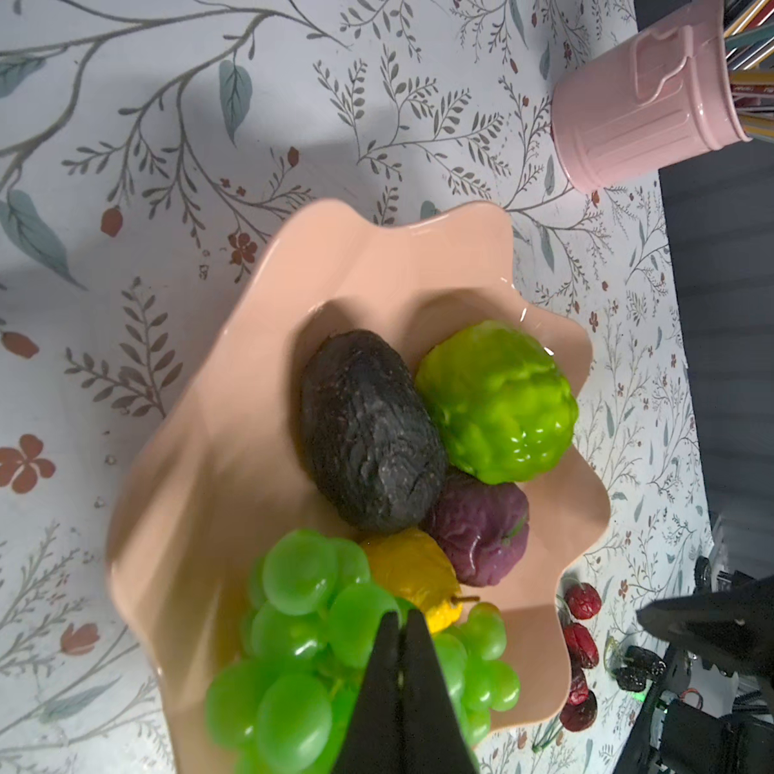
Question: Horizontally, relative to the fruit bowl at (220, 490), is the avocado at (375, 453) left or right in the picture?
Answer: right

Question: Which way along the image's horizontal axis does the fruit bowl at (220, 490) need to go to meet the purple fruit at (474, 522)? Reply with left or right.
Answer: right

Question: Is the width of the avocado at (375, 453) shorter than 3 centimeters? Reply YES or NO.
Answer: NO

